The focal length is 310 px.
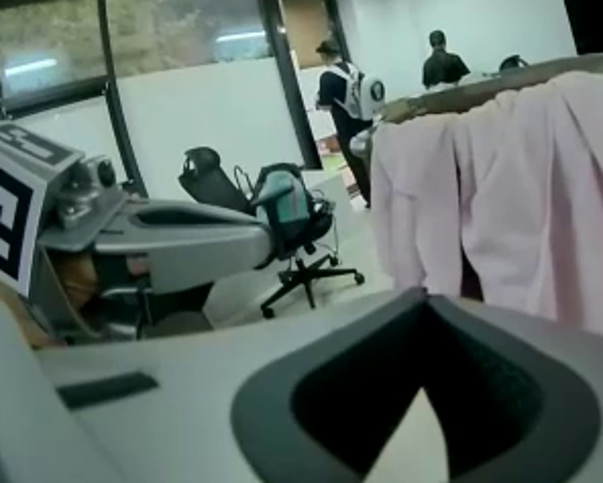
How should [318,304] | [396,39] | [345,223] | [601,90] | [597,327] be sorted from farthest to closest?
[396,39]
[345,223]
[318,304]
[597,327]
[601,90]

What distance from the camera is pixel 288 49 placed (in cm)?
298.9

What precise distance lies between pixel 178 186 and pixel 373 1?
3.054 m

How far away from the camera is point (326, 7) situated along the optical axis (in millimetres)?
3039

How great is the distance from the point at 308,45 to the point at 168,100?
5.319 ft

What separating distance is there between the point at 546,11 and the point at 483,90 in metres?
2.975

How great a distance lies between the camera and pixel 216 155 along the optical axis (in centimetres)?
206.0

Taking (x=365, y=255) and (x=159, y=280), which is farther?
(x=365, y=255)

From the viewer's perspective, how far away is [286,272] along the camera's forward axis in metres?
2.373

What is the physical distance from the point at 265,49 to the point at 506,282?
3392 millimetres

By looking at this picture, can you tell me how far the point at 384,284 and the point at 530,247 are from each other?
5.831 feet

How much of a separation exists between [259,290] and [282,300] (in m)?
0.277

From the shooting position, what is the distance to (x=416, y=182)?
26.8cm

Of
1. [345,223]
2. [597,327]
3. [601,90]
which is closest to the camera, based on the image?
[601,90]

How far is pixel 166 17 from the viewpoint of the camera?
2421mm

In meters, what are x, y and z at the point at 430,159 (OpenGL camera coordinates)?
(0.115, 0.070, -0.257)

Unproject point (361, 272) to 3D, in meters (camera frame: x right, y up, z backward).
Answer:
(0.393, -0.214, -2.157)

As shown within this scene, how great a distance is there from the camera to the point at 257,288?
2.445m

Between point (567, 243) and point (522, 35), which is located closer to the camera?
point (567, 243)

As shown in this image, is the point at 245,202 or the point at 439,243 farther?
the point at 245,202

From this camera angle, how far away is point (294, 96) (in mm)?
3158

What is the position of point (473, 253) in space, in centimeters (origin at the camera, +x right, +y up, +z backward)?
(15.2, -2.0, -25.9)

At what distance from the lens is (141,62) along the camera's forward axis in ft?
8.086
